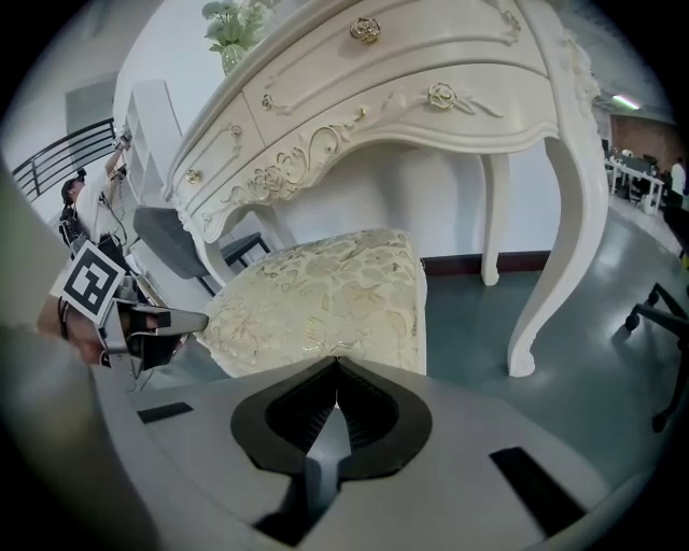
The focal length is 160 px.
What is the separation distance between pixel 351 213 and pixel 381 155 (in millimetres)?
262

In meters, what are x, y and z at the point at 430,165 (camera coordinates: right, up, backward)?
(0.299, 0.374, -0.460)

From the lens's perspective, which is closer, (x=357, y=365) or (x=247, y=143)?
(x=357, y=365)

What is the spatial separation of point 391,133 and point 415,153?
0.443m

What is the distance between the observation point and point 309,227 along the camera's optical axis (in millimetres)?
790

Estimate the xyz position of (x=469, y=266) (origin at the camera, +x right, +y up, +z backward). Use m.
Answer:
(0.566, 0.033, -0.620)

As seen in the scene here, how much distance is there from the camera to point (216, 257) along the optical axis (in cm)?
50.3

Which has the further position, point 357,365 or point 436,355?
point 436,355

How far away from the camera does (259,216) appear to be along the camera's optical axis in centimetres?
71.6

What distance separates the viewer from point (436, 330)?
1.729 ft

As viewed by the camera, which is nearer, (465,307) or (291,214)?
(465,307)

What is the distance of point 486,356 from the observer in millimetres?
384

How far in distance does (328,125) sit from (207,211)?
1.159 feet

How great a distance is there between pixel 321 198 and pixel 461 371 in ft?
2.713

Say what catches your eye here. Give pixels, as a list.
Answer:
- stool [322, 290]
- table [409, 97]

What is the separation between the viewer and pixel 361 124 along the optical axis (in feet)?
0.481

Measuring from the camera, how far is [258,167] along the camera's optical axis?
22.9cm

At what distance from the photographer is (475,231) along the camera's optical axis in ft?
1.766
